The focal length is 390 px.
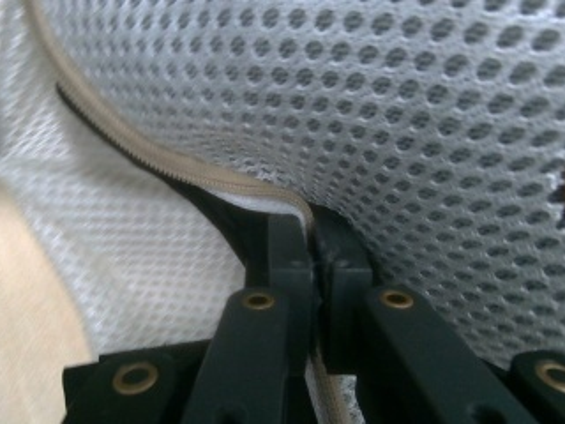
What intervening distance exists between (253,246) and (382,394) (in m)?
0.05

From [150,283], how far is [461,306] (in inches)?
3.21

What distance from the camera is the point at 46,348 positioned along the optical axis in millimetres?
123

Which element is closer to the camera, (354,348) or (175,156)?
(354,348)

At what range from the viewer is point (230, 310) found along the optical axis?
67mm

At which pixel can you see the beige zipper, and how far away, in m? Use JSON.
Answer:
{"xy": [161, 159], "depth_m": 0.103}

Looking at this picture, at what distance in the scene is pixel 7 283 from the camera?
0.12m

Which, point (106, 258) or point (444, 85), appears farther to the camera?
point (106, 258)

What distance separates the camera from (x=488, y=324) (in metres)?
0.08

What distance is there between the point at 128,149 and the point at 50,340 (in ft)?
0.23

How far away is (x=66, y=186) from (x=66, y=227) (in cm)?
1.2

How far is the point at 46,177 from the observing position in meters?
0.11

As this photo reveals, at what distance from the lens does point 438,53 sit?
0.06 m

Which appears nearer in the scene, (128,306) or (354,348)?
(354,348)

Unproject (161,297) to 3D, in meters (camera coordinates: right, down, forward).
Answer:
(-0.035, 0.025, 0.110)

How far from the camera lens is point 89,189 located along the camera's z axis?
0.11 meters

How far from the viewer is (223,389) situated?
5.0 cm

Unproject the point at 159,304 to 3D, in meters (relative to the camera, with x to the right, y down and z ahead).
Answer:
(-0.035, 0.027, 0.109)
